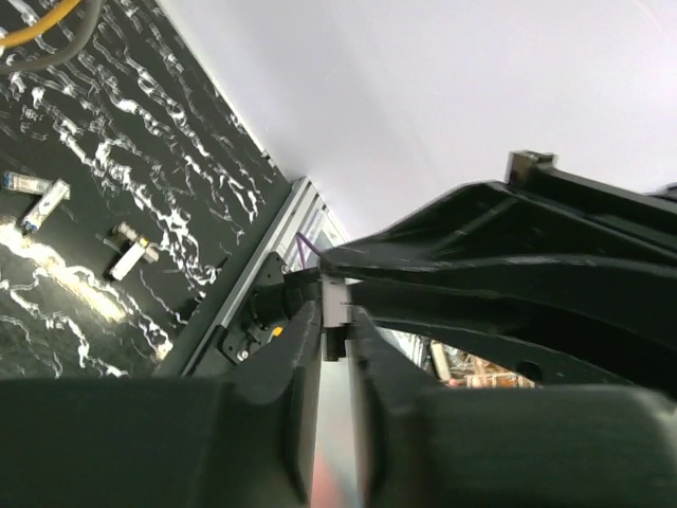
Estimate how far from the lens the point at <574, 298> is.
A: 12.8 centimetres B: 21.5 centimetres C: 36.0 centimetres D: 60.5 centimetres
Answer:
A
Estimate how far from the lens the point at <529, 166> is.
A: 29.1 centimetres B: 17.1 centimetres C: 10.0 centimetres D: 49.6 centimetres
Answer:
B
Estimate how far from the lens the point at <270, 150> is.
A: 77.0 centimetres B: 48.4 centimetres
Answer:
A
